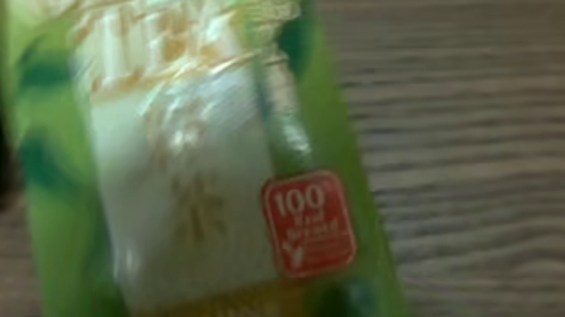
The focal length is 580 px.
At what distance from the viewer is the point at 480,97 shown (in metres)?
0.139

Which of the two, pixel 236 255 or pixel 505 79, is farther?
pixel 505 79

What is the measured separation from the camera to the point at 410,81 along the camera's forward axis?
13.9 cm

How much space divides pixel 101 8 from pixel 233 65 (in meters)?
0.025

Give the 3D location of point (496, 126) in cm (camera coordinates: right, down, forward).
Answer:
(5.0, -0.8, 13.8)

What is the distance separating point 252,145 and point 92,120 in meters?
0.026

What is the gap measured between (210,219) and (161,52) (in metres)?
0.028

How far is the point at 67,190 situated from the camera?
0.294 ft

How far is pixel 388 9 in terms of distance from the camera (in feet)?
0.465

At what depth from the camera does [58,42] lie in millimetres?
94

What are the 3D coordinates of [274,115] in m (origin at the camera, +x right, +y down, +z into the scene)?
(-0.001, -0.007, 0.090)

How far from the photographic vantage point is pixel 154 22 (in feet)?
0.308

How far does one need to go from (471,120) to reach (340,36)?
0.037 metres

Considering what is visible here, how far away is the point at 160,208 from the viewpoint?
0.288 ft

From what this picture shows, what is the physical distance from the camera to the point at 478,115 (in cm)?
13.9

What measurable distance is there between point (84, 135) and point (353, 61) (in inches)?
2.81

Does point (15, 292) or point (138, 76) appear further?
point (15, 292)

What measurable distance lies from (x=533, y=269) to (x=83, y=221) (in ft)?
0.325

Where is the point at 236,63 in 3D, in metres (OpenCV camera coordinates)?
(-0.007, -0.015, 0.092)

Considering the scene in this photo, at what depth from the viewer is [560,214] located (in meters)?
0.136

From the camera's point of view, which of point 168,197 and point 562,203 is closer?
point 168,197
